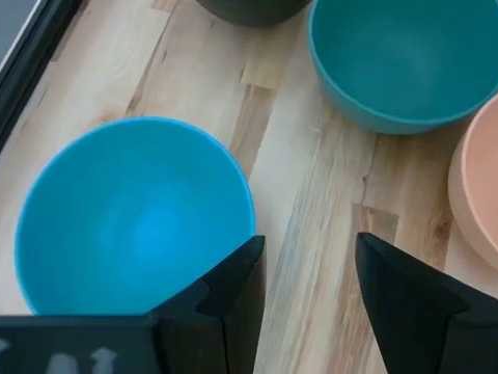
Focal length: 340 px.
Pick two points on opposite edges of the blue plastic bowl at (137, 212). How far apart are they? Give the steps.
Actual span ≈ 14.9 cm
Opposite edges: (19, 285), (228, 152)
Span in the image = sqrt((228 - 19)^2 + (285 - 152)^2) = 248 px
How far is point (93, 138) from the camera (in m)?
0.227
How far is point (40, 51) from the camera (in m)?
0.321
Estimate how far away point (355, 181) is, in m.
0.291
